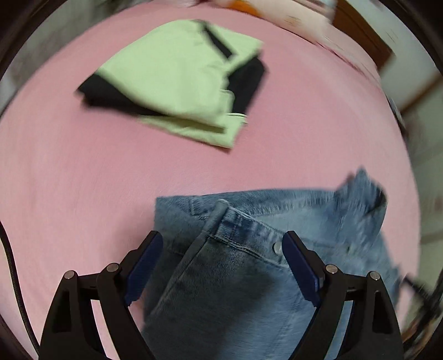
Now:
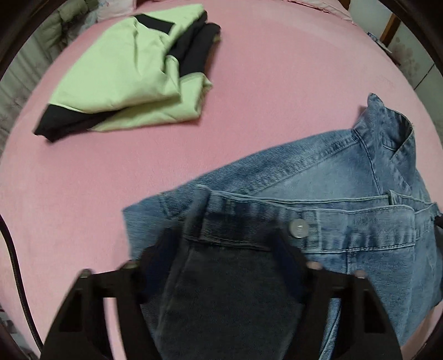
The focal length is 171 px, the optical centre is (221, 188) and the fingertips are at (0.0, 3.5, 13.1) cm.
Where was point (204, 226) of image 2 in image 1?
[220, 228]
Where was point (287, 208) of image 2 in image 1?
[275, 232]
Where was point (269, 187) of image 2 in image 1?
[264, 215]
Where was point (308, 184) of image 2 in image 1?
[290, 222]
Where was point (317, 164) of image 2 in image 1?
[301, 209]
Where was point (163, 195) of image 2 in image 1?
[192, 198]
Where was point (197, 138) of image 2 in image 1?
[225, 164]
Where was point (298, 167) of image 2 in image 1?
[287, 208]
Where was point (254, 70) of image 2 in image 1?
[282, 119]
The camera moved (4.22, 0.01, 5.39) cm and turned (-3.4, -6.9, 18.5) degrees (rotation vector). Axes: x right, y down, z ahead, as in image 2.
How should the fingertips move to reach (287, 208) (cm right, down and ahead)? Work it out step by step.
Match in image 1: (275, 232)
Lens distortion: too large to triangulate
Depth: about 13.6 cm
Right of the camera: about 5.6 cm
Down from the camera: about 1.7 cm
From the fingertips = (right, down, depth) - fingertips = (5.6, 1.7, 13.6) - (0.0, 3.5, 13.1) = (5.6, -1.8, 0.5) cm
Would the fingertips close on that exact spot? no
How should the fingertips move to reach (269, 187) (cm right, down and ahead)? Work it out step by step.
Match in image 1: (264, 215)
Lens distortion: too large to triangulate
Depth: about 14.3 cm
Right of the camera = (x - centre x) * depth / focal length = (269 - 221) * 14.3 / 171 = 4.0 cm
Down from the camera = (y - centre y) * depth / focal length = (187 - 188) * 14.3 / 171 = -0.1 cm
From the fingertips = (right, down, depth) - fingertips = (4.0, -0.1, 14.3) - (0.0, 3.5, 13.1) = (4.0, -3.6, 1.2) cm
Would the fingertips close on that exact spot? no
